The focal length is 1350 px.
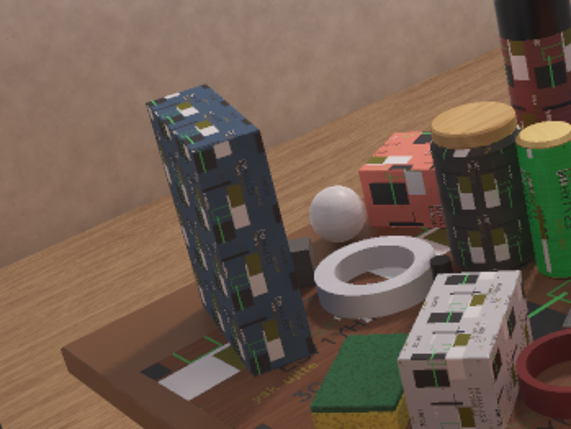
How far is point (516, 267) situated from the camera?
4.013ft

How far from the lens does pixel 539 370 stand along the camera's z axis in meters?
1.059

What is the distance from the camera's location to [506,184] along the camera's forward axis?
1188 millimetres

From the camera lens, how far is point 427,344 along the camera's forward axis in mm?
1002

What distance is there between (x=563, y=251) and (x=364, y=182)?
10.09 inches

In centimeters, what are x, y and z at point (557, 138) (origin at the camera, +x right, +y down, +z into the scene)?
(23.0, -6.4, 113.4)

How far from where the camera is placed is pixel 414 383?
99.8 cm

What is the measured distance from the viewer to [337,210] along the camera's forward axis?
133.0 cm

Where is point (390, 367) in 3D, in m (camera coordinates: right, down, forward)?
(0.082, 0.120, 1.061)

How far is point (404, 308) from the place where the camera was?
1.205 metres

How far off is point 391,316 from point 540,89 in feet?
1.022

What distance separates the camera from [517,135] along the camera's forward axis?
1.191 metres
